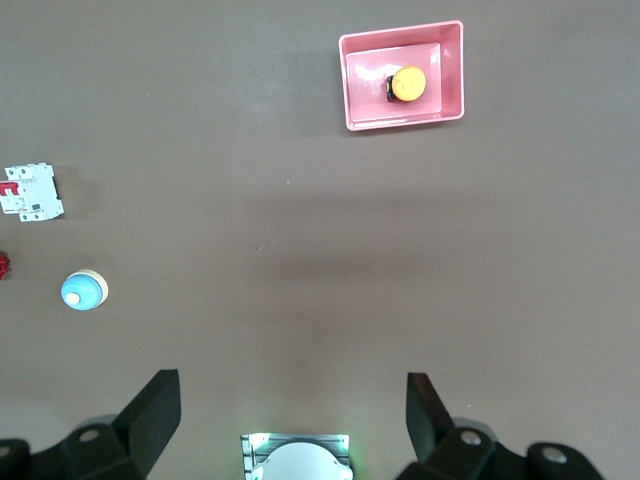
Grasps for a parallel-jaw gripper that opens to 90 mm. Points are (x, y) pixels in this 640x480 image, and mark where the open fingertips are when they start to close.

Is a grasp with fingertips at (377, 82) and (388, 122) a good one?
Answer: No

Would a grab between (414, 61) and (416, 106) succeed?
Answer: Yes

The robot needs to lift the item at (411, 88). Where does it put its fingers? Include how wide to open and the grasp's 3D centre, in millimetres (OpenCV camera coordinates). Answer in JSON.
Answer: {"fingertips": [[394, 63], [414, 107]], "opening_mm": 62, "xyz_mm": [108, -205, 508]}

